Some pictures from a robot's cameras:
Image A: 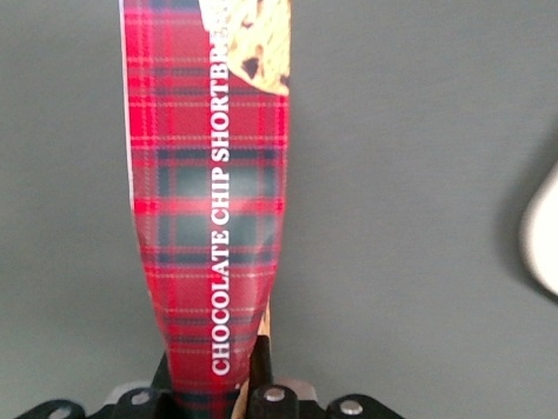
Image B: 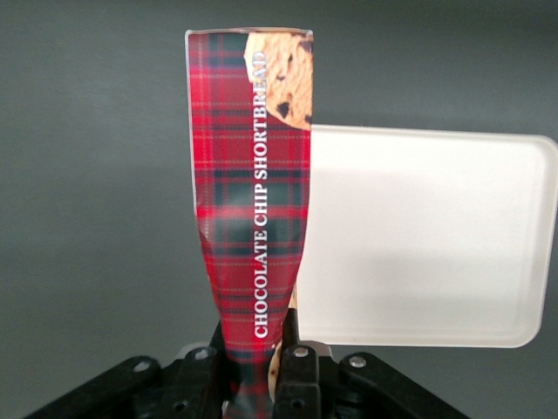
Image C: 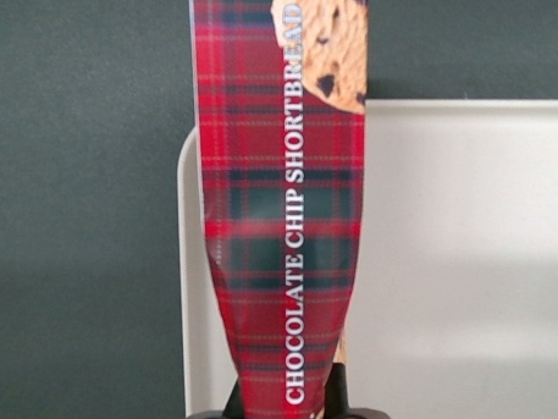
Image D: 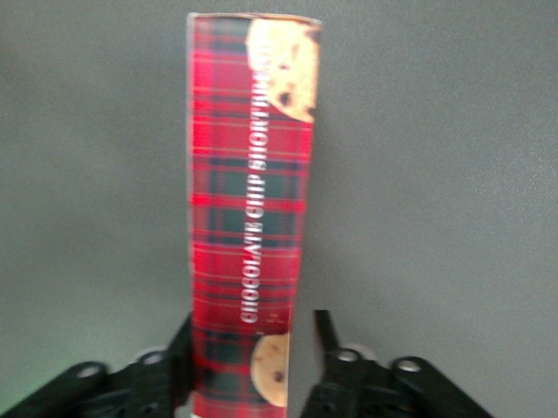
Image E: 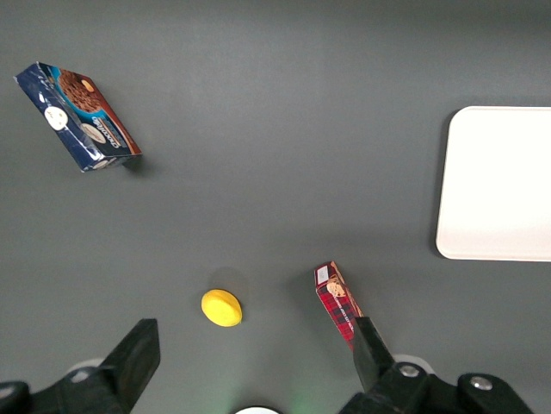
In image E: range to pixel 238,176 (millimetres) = 595
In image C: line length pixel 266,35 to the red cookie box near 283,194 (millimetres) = 35
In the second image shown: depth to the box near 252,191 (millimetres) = 110
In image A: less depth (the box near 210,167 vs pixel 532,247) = box near 210,167
